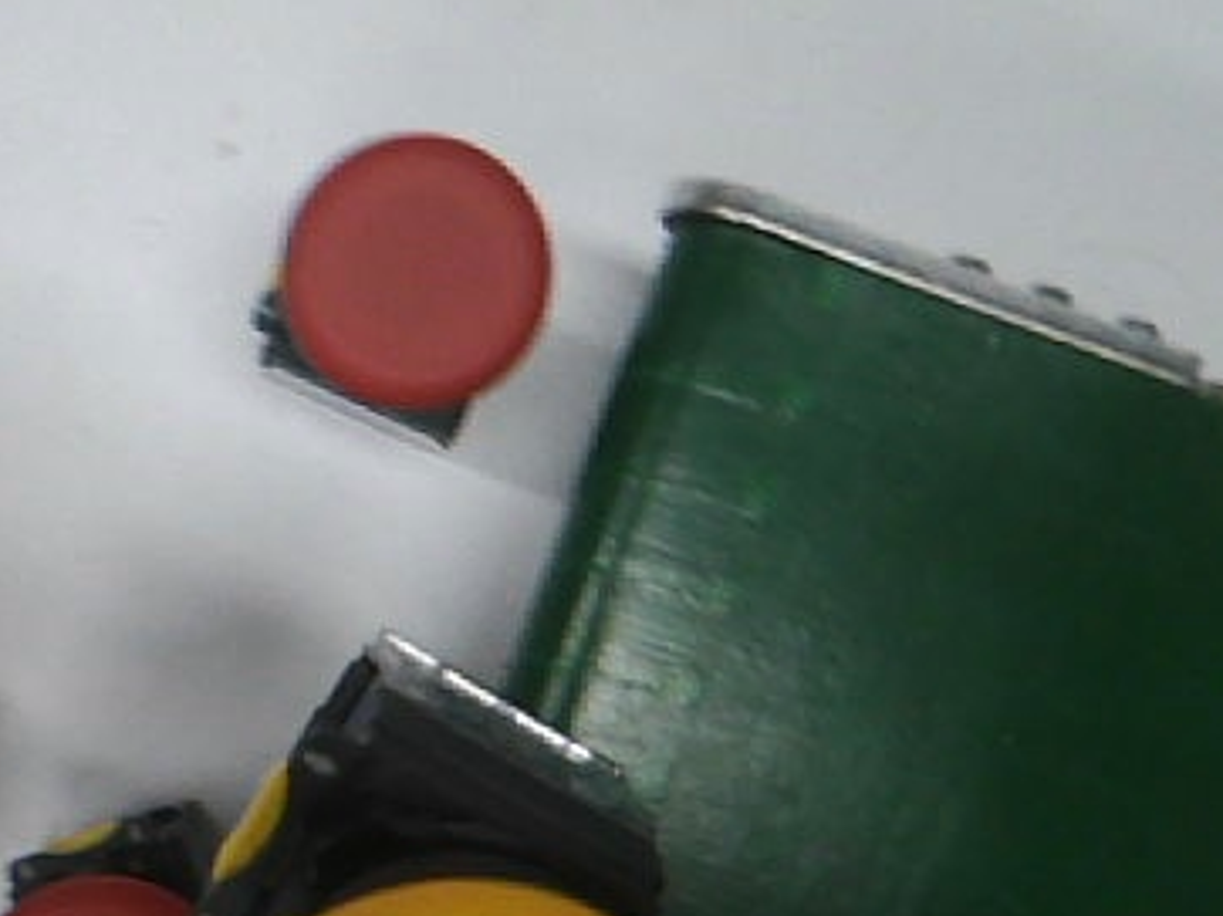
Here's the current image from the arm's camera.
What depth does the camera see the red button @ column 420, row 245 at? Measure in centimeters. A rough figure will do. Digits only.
23
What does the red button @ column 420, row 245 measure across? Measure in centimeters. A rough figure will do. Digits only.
4
